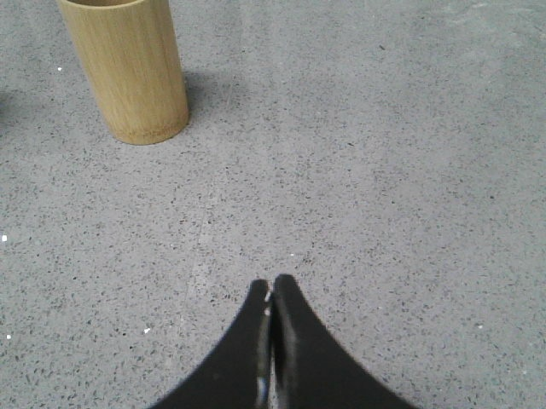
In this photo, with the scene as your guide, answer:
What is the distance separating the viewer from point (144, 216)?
0.329m

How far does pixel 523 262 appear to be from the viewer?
30.1 centimetres

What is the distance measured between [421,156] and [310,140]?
0.101 meters

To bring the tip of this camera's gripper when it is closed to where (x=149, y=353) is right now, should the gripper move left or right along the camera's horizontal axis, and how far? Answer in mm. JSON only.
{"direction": "left", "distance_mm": 79}

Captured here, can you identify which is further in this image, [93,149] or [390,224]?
[93,149]

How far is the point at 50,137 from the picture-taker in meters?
0.388

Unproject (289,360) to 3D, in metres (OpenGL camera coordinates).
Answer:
(0.003, -0.030, -0.077)

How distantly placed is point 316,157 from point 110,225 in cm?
18.0

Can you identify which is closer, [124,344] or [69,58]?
[124,344]

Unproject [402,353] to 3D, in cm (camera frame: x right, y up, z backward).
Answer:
(7.8, -9.8, -26.0)

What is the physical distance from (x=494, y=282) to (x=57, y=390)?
0.288 metres

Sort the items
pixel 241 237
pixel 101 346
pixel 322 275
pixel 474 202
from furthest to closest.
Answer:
1. pixel 474 202
2. pixel 241 237
3. pixel 322 275
4. pixel 101 346

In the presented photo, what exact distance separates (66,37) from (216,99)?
0.224 metres

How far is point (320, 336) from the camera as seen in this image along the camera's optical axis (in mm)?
83

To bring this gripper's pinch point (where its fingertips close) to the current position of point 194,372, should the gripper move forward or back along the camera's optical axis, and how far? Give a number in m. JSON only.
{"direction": "back", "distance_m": 0.045}

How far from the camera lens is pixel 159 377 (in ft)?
0.824

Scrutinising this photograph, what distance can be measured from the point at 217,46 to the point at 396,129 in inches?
9.32

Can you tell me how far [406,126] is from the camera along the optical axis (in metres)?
0.400

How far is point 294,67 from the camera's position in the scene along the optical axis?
46.6 cm

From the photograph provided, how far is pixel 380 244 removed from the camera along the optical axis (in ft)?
1.024

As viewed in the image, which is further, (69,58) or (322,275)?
(69,58)

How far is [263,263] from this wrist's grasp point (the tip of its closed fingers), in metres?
0.185

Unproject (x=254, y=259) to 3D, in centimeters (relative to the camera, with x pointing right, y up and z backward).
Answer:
(-1.6, -4.7, -30.4)

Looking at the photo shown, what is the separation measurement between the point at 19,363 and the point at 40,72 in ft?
1.064

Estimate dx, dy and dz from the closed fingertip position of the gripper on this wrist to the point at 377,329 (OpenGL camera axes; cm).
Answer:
(6.5, -5.4, -15.3)

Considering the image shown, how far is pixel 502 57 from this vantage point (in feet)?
1.565

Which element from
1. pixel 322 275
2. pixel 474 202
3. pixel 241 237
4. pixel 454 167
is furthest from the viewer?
pixel 454 167
